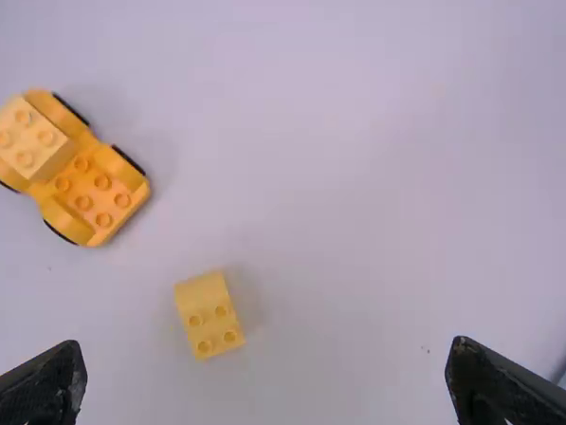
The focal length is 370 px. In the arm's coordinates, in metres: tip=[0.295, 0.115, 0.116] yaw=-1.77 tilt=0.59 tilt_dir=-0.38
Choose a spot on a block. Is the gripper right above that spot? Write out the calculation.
Block: pixel (203, 300)
Spot straight below the gripper: (241, 305)
Gap right in the image ~ -0.024 m
Gap up in the image ~ 0.005 m
Image right, in the arm's axes = (cos(yaw), sin(yaw)) = (cos(-1.77), sin(-1.77)) = (-0.198, -0.980)
Image up, in the arm's axes = (-sin(yaw), cos(yaw)) = (0.980, -0.198)
Move = gap right * image right + gap up * image up = -0.024 * (-0.198, -0.980) + 0.005 * (0.980, -0.198) = (0.010, 0.023) m
New position = tip + move = (0.295, 0.115) + (0.010, 0.023) = (0.305, 0.138) m
Distance to move = sqrt(0.010**2 + 0.023**2) = 0.025 m
Lined up (within 0.02 m)? 0.025 >= 0.02, so no
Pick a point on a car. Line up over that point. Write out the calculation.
Car: pixel (39, 148)
Spot straight below the gripper: (241, 305)
Gap right in the image ~ -0.112 m
Gap up in the image ~ 0.090 m
Image right, in the arm's axes = (cos(yaw), sin(yaw)) = (cos(-1.77), sin(-1.77)) = (-0.198, -0.980)
Image up, in the arm's axes = (-sin(yaw), cos(yaw)) = (0.980, -0.198)
Move = gap right * image right + gap up * image up = -0.112 * (-0.198, -0.980) + 0.090 * (0.980, -0.198) = (0.110, 0.092) m
New position = tip + move = (0.295, 0.115) + (0.110, 0.092) = (0.405, 0.207) m
Distance to move = sqrt(0.110**2 + 0.092**2) = 0.143 m
Lined up before moving (within 0.02 m)? 0.143 >= 0.02, so no
